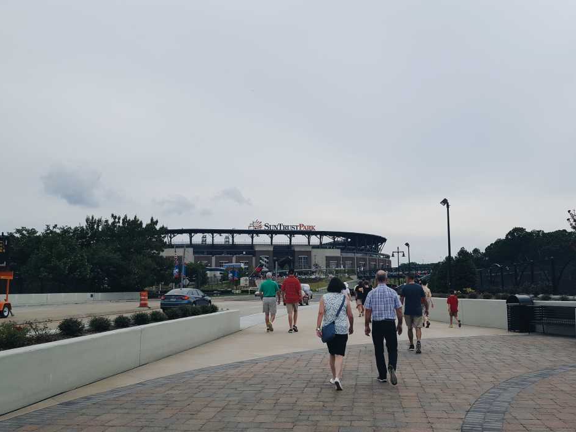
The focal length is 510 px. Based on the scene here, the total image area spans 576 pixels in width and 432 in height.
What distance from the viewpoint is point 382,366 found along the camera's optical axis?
24.1 ft

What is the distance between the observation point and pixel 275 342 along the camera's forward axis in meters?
12.5

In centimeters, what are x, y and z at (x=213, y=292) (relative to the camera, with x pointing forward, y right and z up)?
(6526, -938, -970)

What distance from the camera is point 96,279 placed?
5402cm

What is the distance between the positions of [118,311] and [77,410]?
18390 mm

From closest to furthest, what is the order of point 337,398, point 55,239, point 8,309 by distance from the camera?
point 337,398, point 8,309, point 55,239

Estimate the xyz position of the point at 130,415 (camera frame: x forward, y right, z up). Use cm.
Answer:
(584, -176, -224)

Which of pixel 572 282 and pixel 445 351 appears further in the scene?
pixel 572 282

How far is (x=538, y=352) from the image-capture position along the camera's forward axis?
10.2 m

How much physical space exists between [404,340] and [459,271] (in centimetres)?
2364

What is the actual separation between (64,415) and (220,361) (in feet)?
13.1

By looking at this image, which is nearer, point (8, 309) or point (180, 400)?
point (180, 400)

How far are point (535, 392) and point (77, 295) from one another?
44.2 m

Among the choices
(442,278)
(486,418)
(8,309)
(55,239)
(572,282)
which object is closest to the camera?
(486,418)

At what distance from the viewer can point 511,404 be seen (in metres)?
6.01

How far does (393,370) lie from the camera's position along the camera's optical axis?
7.17m

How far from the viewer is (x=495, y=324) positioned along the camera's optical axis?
15805 millimetres

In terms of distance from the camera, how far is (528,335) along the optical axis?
528 inches

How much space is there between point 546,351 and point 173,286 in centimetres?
6924

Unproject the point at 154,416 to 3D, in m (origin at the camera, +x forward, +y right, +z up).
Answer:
(5.77, -1.48, -2.24)

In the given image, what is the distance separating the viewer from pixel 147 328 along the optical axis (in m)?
9.40

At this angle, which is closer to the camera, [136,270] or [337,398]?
[337,398]

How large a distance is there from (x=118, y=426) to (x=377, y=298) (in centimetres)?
378
